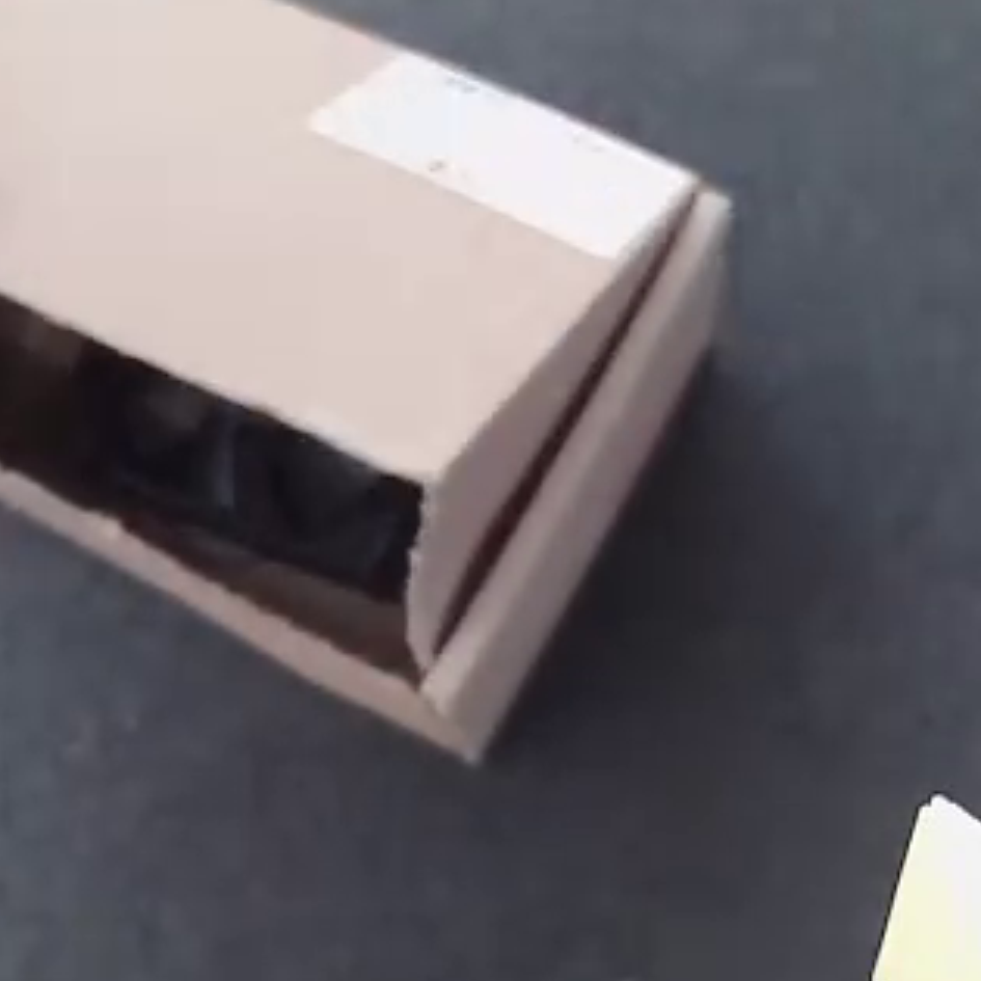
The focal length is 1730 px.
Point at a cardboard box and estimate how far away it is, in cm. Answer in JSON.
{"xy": [210, 182], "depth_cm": 34.0}
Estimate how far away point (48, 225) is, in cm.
33.1
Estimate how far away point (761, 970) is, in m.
0.40
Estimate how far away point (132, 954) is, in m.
0.42
